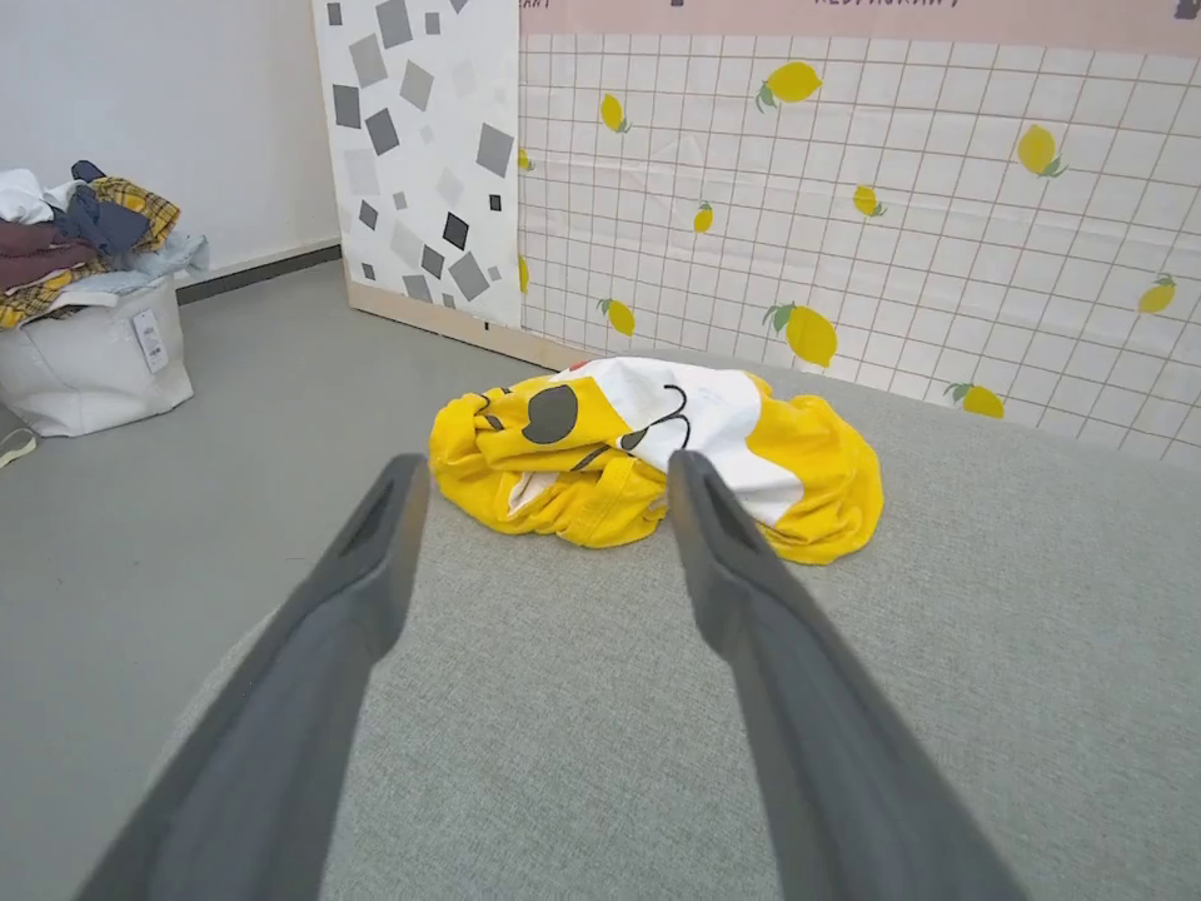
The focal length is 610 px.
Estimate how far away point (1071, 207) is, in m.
0.728
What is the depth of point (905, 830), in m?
0.053
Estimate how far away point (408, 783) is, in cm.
23.4
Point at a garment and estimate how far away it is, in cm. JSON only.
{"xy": [556, 446], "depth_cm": 31.5}
